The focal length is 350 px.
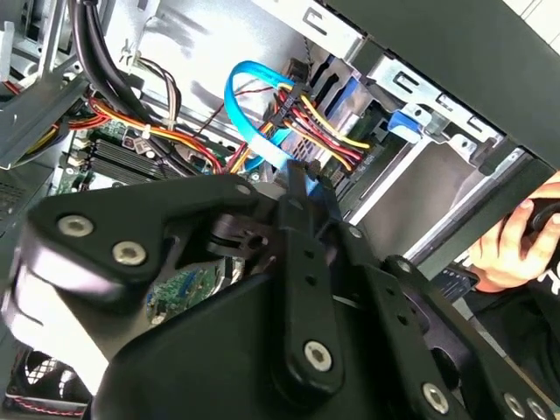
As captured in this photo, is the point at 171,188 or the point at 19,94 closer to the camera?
the point at 171,188

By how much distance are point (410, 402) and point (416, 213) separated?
8.08 inches

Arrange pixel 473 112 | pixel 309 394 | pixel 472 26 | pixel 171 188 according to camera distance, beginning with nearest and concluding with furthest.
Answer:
pixel 309 394, pixel 171 188, pixel 472 26, pixel 473 112

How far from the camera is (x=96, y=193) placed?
0.079 meters

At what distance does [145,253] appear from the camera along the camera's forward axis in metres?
0.071

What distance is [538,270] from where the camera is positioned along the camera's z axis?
1.343ft

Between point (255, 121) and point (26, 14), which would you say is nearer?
point (26, 14)

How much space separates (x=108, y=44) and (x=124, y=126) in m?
0.090

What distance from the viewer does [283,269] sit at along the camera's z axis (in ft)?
0.280

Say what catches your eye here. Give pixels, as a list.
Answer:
- looped blue ribbon cable [231,101]

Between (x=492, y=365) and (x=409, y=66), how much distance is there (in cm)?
11.4

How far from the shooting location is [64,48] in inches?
10.31

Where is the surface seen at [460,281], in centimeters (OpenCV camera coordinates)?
(26.5, 10.7, 50.3)

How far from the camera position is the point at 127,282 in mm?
65

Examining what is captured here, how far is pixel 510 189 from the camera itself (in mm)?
185

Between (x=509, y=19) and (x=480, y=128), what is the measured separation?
0.048 m

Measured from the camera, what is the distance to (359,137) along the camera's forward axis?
18.6 centimetres

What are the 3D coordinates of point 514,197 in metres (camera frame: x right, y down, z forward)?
(0.129, -0.006, 0.188)
